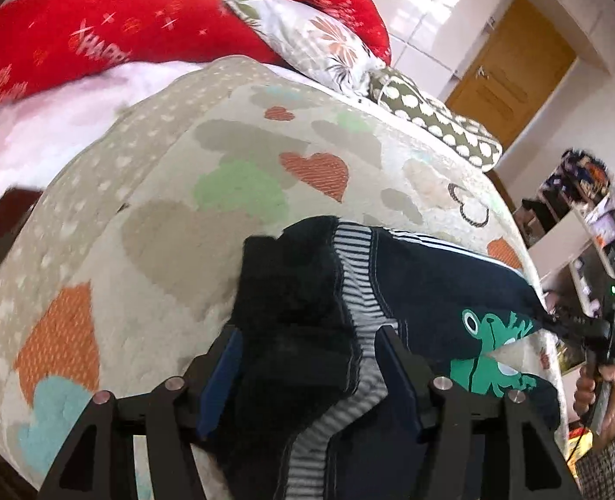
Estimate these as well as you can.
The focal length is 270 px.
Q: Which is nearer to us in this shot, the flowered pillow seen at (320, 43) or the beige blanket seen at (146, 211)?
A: I'd say the beige blanket.
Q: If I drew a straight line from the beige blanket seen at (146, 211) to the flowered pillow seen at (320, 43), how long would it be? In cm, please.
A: ~53.2cm
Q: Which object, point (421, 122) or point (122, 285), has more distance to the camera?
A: Point (421, 122), by depth.
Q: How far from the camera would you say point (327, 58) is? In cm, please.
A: 48.4cm, roughly.
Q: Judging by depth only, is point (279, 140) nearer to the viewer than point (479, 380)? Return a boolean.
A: false
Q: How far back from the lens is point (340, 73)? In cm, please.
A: Estimated at 51.4cm.
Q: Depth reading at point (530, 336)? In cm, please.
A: Roughly 29.4cm.
